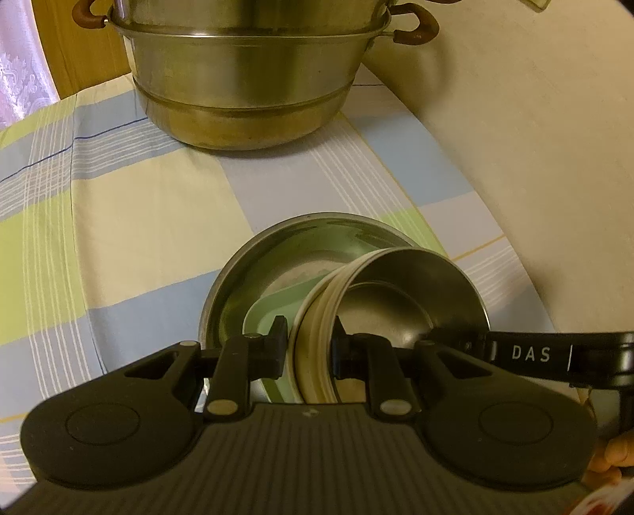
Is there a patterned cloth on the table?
Yes, a checked and striped cloth covers the table.
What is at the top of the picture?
A large metal pot
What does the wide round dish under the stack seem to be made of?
It seems to be made of shiny metal, like stainless steel.
Find the depth of the point at (400, 293). In cm, please.
That's 19.2 cm.
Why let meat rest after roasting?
Resting helps the meat keep more of its juices when it is cut.
Give an estimate of the distance between the point at (400, 293) and the big stacked steel steamer pot at (245, 79). In cm, please.
approx 19.9 cm
Is distance camera to the big stacked steel steamer pot at (245, 79) smaller than 14 cm? Write 1 for yes and 0 for no.
0
